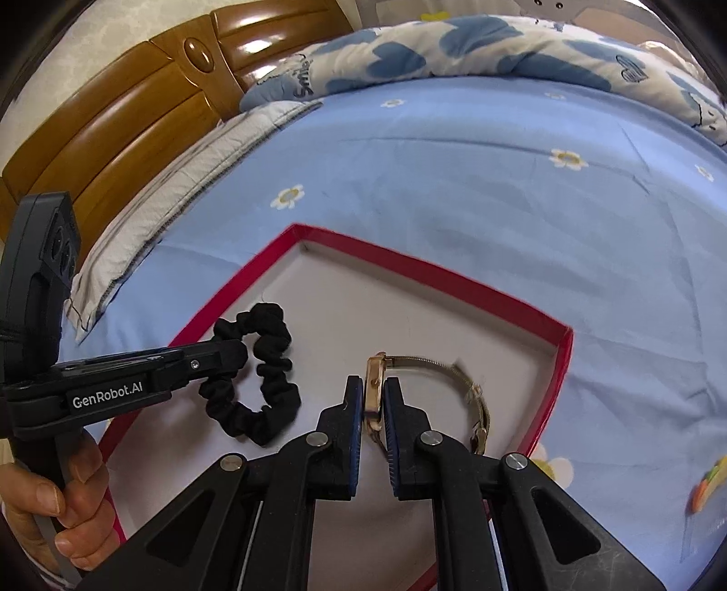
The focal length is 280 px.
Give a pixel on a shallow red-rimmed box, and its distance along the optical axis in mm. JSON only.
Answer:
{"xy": [431, 273], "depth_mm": 155}

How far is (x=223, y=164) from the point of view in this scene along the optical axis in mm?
459

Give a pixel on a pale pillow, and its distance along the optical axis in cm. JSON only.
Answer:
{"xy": [181, 172], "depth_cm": 41.8}

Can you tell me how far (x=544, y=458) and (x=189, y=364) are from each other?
0.181 meters

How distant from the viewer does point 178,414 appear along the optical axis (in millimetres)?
163

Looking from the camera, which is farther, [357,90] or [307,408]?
[357,90]

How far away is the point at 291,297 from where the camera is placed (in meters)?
0.201

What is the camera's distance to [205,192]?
43.2 cm

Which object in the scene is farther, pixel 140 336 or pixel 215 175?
pixel 215 175

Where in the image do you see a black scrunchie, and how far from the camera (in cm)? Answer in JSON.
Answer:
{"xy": [276, 363], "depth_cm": 15.1}

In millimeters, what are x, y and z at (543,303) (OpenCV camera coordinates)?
(103, -5, 142)

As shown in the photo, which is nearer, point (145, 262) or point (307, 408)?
point (307, 408)

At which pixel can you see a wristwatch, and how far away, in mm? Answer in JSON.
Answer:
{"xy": [376, 366], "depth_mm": 126}

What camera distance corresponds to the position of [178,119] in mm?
585

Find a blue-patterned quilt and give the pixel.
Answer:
[454,46]

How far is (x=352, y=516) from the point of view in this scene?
0.351 feet

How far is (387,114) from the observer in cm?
38.2

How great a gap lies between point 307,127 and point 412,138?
0.283 metres

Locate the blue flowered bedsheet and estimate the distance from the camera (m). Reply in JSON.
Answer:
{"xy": [499, 182], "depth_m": 0.212}

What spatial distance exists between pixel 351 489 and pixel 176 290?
0.986ft

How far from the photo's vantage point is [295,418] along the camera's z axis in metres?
0.144

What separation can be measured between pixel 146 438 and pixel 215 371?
0.118 m

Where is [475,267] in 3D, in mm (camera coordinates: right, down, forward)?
(69, -29, 172)
